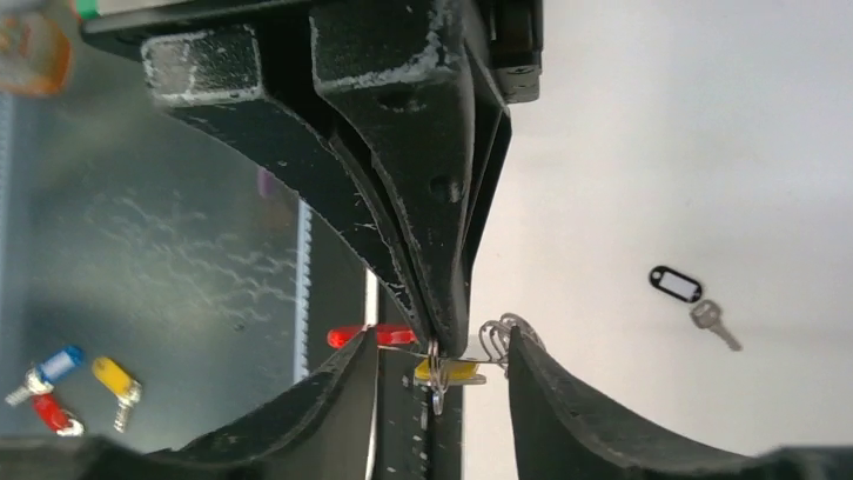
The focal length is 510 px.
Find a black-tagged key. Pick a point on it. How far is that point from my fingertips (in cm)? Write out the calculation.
Where the fingertips would meet: at (441, 340), depth ≈ 14.9 cm
Black-tagged key: at (678, 286), depth ≈ 45.4 cm
Forward = object depth - fingertip depth = 45.4 - 14.9 = 30.5 cm
Right of the fingertips ≈ 21.0 cm
Down from the fingertips ≈ -1.3 cm
Total distance = √(forward² + right² + down²) = √(30.5² + 21.0² + (-1.3)²) = 37.1 cm
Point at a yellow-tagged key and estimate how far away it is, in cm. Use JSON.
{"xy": [448, 372], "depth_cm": 17.8}
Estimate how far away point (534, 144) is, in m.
0.482
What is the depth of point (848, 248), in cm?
44.1
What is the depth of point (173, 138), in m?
0.521
